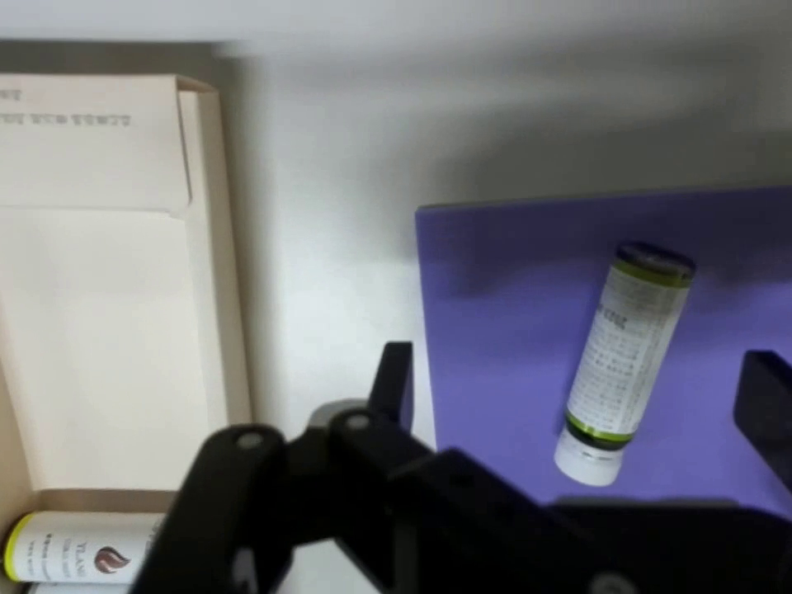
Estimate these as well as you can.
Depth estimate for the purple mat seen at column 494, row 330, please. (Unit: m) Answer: Maybe 0.206m.
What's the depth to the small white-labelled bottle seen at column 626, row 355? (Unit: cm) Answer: I'd estimate 19.1cm.
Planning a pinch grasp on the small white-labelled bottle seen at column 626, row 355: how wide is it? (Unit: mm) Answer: My estimate is 24mm.
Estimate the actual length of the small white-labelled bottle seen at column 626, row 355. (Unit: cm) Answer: Somewhere around 8.4cm.
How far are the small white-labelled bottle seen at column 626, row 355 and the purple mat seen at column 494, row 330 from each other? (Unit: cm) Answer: They're about 4.4cm apart.
